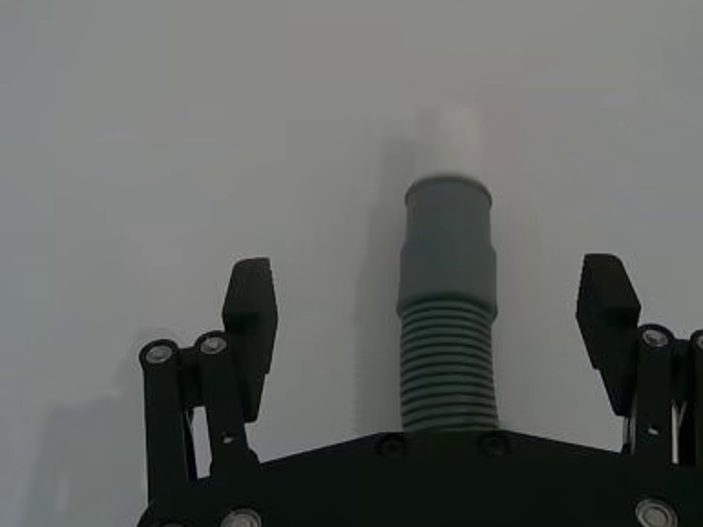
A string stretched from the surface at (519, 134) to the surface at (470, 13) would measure 54 millimeters.
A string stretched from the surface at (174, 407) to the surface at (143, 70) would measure 132 millimeters.
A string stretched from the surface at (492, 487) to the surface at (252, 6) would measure 191 millimeters.
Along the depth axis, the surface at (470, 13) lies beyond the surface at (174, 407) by 109 millimeters.
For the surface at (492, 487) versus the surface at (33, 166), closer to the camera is the surface at (492, 487).
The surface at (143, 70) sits 228 millimeters from the camera.
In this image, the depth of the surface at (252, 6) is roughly 242 millimeters.
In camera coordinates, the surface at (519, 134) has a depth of 220 millimeters.
